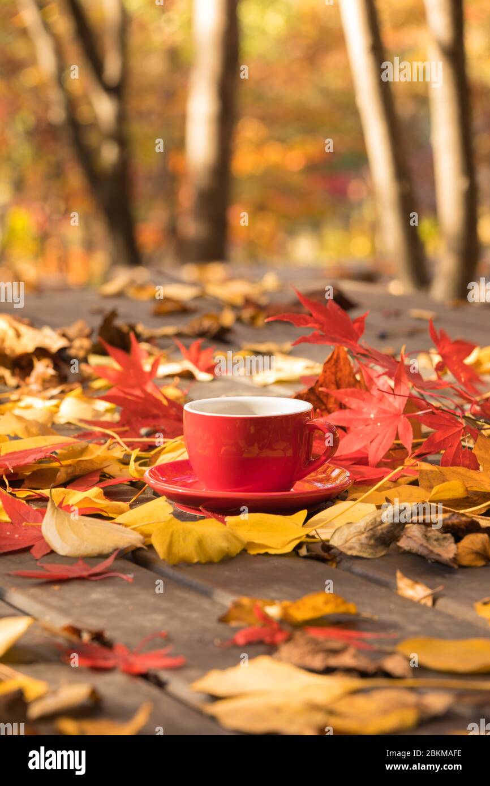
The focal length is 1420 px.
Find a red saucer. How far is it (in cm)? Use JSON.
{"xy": [233, 501], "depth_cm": 97.5}
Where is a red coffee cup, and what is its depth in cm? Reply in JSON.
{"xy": [253, 441], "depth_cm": 98.8}
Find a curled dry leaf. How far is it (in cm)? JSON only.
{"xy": [312, 700], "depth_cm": 72.6}
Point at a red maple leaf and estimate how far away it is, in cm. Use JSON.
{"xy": [125, 657], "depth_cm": 76.4}
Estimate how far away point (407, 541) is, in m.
0.907
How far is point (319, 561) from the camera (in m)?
0.911
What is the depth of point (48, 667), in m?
0.762
